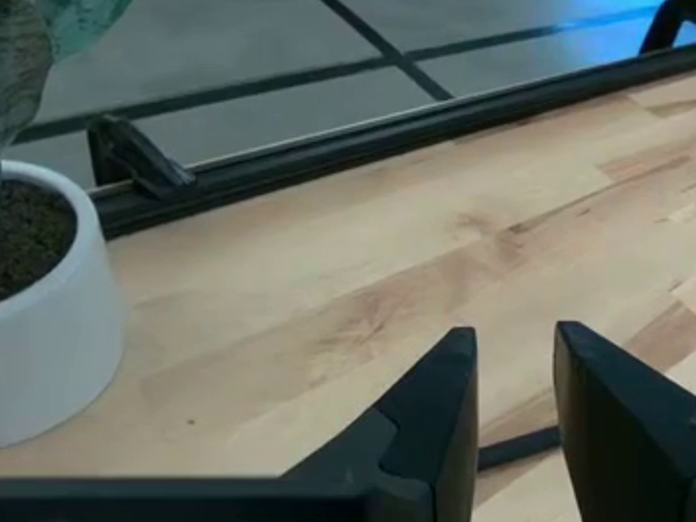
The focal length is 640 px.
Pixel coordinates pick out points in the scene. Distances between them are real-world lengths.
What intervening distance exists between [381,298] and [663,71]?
418mm

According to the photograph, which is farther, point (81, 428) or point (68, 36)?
point (81, 428)

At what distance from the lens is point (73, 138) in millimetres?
1781

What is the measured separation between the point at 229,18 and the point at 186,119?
26.12 inches

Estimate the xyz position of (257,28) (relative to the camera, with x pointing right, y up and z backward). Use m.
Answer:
(-0.315, 0.830, -2.330)

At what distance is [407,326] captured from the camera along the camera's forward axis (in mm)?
339

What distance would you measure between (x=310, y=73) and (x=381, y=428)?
85.42 inches

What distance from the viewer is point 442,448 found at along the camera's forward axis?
6.4cm

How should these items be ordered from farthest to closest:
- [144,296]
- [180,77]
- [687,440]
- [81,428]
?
[180,77], [144,296], [81,428], [687,440]

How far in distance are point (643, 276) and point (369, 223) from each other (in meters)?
0.175

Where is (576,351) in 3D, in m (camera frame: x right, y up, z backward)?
(0.033, -0.013, -0.088)

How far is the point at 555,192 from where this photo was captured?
43.2 centimetres

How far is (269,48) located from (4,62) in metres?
2.163

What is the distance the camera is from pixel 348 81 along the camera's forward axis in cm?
212.2

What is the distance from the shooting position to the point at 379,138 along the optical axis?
43.6cm

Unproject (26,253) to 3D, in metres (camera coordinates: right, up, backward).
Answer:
(-0.120, 0.003, -0.265)

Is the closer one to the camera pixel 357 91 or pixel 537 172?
pixel 537 172

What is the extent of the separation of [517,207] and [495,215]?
19mm

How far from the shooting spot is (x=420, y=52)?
2328 millimetres

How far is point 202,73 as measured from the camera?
6.800ft

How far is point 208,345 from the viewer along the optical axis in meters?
0.323

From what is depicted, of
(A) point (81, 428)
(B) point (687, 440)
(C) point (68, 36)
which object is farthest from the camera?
(A) point (81, 428)

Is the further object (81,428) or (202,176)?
(202,176)
